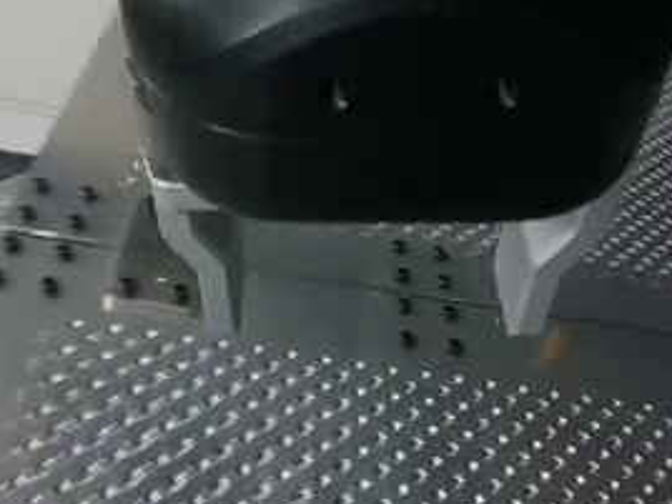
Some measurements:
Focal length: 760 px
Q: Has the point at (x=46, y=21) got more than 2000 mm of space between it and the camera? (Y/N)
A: N
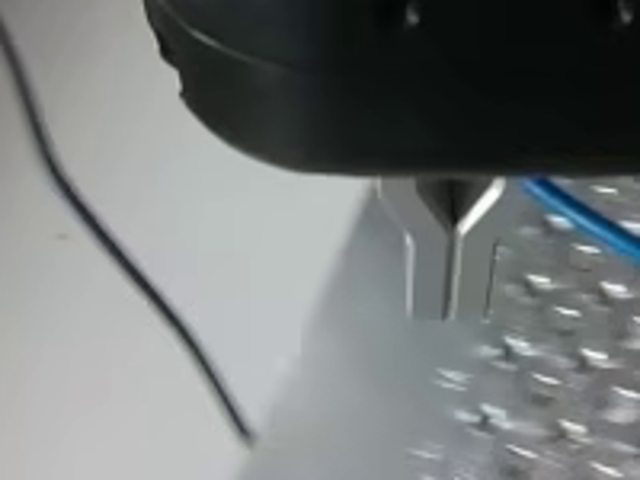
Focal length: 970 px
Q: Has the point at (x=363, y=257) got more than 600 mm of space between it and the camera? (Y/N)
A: N
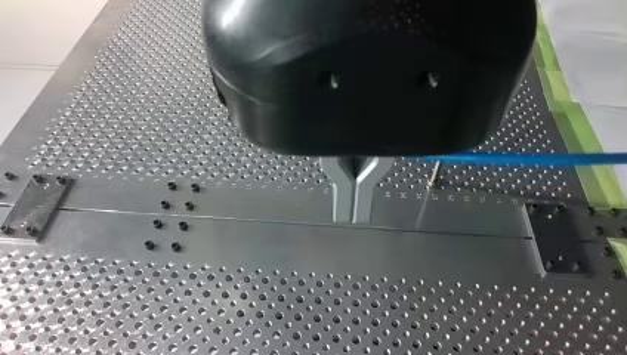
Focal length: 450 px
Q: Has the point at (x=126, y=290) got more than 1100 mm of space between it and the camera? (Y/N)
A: N
